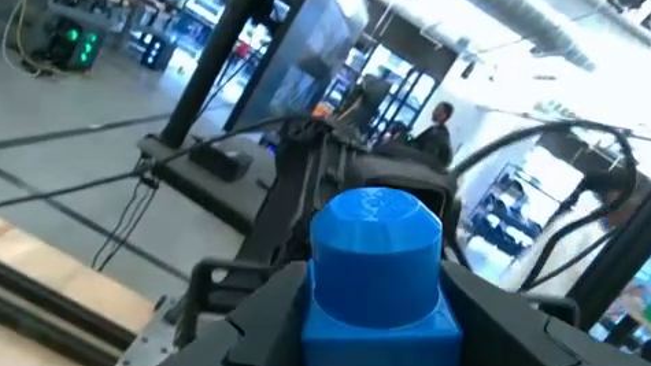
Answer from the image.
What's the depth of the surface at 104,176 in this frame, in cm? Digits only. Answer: 287.0
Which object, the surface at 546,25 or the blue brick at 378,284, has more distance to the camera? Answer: surface at 546,25
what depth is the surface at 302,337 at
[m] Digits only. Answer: 0.081
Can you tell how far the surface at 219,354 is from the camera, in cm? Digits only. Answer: 6.2
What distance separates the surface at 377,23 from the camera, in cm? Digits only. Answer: 504.9
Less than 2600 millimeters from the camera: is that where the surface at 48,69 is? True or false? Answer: False.
